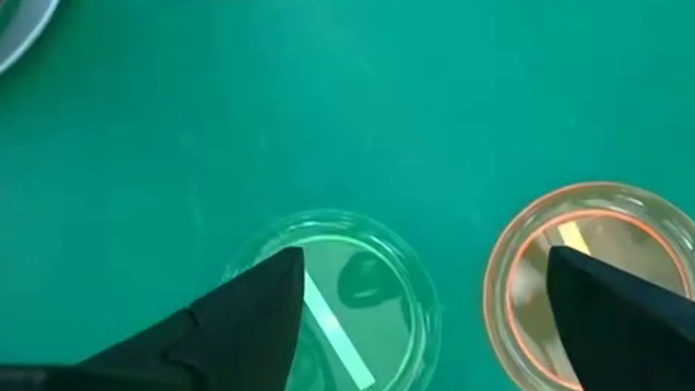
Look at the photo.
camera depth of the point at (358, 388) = 0.333m
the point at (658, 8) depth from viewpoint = 0.334m
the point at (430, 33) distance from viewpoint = 0.355m
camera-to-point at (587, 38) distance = 0.339m
